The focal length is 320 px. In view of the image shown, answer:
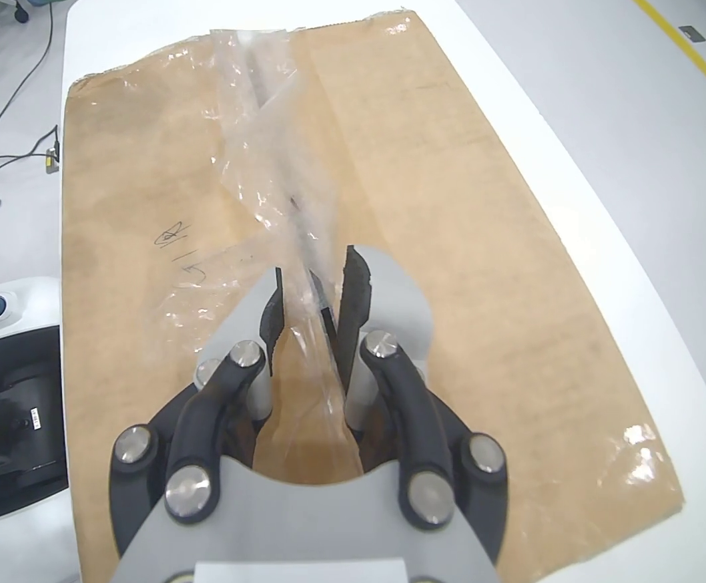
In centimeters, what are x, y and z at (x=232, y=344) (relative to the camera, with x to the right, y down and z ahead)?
(-3.5, 1.6, 8.7)

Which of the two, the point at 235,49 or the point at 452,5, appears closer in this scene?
the point at 235,49

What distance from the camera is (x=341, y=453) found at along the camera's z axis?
0.124m

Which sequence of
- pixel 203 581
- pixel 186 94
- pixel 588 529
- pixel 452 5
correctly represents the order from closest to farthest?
pixel 203 581 < pixel 588 529 < pixel 186 94 < pixel 452 5

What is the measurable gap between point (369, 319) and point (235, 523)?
0.173 feet

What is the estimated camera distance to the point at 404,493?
0.194 feet

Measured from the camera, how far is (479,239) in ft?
0.525

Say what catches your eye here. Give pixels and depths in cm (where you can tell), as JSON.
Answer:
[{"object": "clear tape", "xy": [263, 133]}, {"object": "pen scribble", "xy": [171, 235], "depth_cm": 14.7}]

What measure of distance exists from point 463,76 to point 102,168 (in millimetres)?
433

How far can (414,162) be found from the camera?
17.1 centimetres

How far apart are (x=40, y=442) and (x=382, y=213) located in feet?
2.652

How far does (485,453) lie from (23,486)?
2.812 ft

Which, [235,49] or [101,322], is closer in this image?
[101,322]

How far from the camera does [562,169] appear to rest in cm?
37.5

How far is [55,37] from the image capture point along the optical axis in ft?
3.740

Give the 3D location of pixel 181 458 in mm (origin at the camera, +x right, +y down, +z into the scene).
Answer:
(-34, 33, 60)

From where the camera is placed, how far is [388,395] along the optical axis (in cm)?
7.4

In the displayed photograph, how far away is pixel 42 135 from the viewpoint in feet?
3.257
